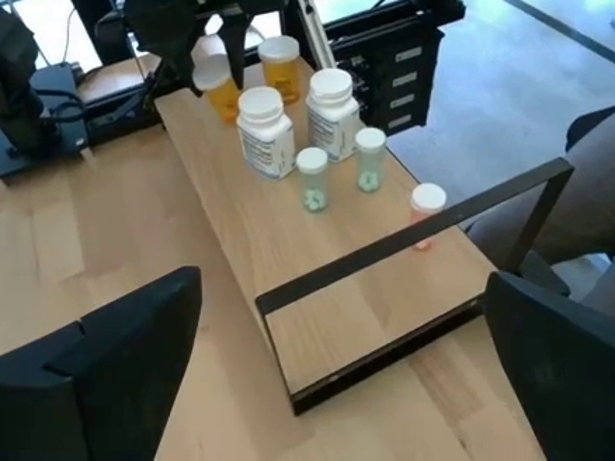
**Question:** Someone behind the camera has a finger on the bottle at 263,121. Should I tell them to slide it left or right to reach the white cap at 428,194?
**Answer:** right

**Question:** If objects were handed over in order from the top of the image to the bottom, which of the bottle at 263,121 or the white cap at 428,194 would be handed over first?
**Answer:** the bottle

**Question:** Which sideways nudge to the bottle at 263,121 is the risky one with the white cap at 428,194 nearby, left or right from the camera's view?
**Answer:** right

